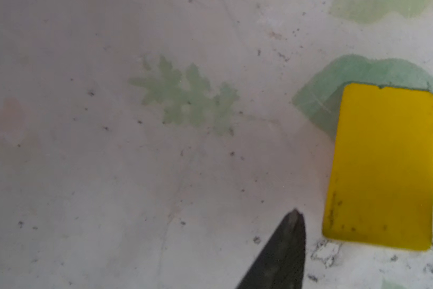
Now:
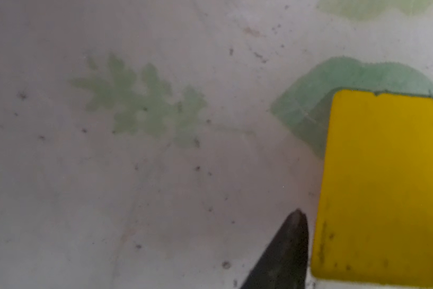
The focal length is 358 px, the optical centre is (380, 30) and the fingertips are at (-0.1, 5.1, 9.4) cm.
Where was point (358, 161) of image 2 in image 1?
[364, 145]
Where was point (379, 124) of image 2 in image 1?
[382, 113]
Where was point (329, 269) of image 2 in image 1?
[337, 230]
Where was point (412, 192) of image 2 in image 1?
[409, 171]
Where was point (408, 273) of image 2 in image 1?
[403, 236]
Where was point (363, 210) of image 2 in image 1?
[370, 182]
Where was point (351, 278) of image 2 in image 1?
[355, 238]
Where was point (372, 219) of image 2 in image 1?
[378, 190]
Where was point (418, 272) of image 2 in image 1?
[412, 235]
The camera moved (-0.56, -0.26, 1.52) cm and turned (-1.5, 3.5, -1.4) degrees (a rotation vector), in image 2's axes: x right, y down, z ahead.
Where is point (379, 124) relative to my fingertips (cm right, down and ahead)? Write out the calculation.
In image 1: (382, 113)
Lens distortion: small
Corrected for the turn = (382, 113) rotated by (1.5, -3.5, 1.4) degrees = (358, 103)
Shift in x = 358 - 379 = -21 px
Pixels from centre = 358 - 380 = -22 px
Depth = (focal length * move right - pixels from centre * move ahead) / shift = (358 * (-0.56) - (-22) * 1.52) / (-21) = (-200.48 - (-33.44)) / (-21) = -167.04 / (-21) = 8.0 cm
Right of the camera ~ 0.0 cm
Down from the camera ~ 1.9 cm
Offset = (right, down, depth) - fingertips = (0.0, 1.9, 8.0) - (-0.1, 5.1, 9.4) = (0.1, -3.2, -1.4) cm
Between the fingers? no
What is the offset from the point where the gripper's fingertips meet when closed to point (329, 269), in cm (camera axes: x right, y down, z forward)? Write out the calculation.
In image 1: (337, 230)
Lens distortion: small
Corrected for the turn = (337, 230) rotated by (1.5, -3.5, 1.4) degrees = (311, 218)
Shift in y = 218 - 269 = -51 px
Pixels from centre = 218 - 30 = 188 px
Depth = (focal length * move down - pixels from centre * move ahead) / shift = (358 * (-0.26) - 188 * 1.52) / (-51) = (-93.08 - 285.76) / (-51) = -378.84 / (-51) = 7.4 cm
Right of the camera ~ -1.1 cm
Down from the camera ~ 4.6 cm
Offset = (right, down, depth) - fingertips = (-1.1, 4.6, 7.4) - (-0.1, 5.1, 9.4) = (-1.0, -0.5, -2.0) cm
Between the fingers? maybe
